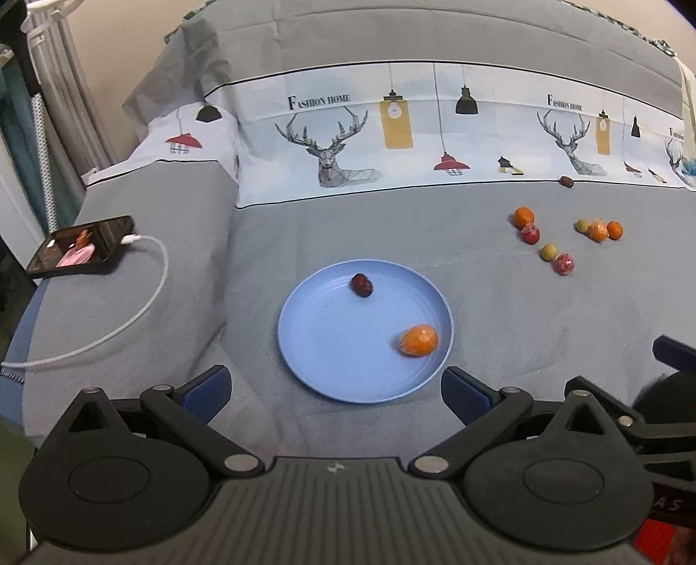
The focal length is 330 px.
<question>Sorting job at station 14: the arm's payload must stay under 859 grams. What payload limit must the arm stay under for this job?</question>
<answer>The arm's payload must stay under 859 grams.</answer>
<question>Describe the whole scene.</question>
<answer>A grey covering with a printed white band of deer and lamps lies under a blue plate holding two small fruit-like items. More small orange, red, greenish and brown items are scattered toward the back right. A dark device with a white cable rests on the left, and black gripper parts show along the bottom and right.</answer>
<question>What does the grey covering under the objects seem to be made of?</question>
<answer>Fabric or a cloth-like sheet</answer>
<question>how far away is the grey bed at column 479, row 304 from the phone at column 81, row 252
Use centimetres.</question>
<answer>47.6</answer>
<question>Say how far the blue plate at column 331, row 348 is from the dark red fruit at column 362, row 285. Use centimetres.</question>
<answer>9.2</answer>
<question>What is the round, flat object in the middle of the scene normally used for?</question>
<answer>Holding or serving food</answer>
